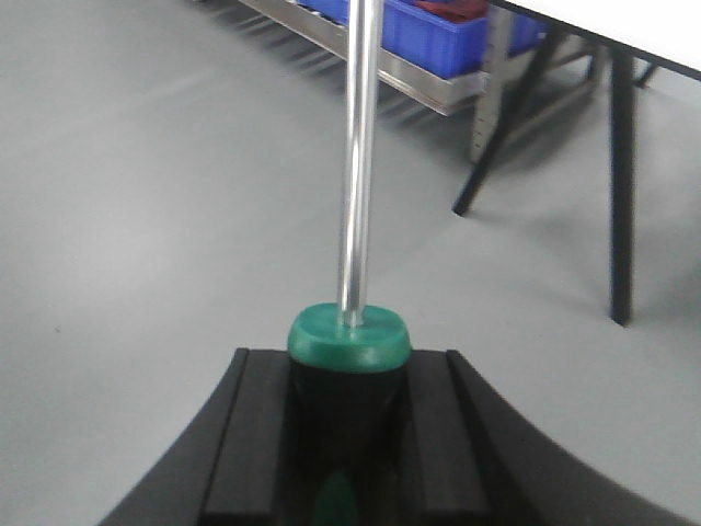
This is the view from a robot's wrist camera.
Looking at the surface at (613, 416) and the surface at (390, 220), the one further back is the surface at (390, 220).
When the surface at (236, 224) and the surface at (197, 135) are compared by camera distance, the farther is the surface at (197, 135).
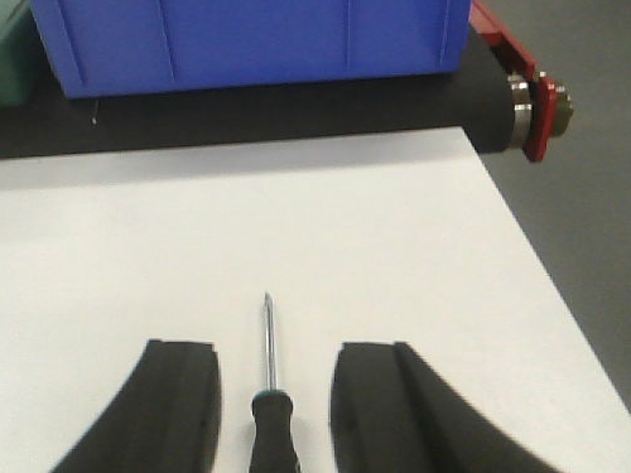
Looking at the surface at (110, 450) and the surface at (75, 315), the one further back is the surface at (75, 315).
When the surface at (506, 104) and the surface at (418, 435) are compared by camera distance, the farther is the surface at (506, 104).
